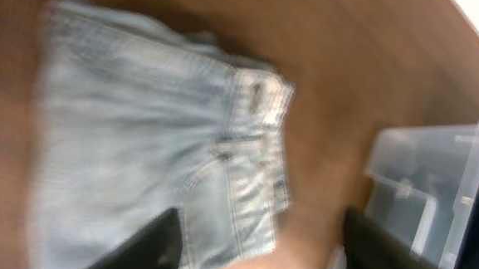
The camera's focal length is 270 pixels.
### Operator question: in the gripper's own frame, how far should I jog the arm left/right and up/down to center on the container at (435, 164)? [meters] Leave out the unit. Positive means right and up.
(0.183, -0.091)

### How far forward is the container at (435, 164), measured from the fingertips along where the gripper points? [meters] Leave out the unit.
0.167

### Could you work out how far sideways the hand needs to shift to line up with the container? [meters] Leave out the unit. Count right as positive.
0.183

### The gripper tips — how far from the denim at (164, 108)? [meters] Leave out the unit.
0.152

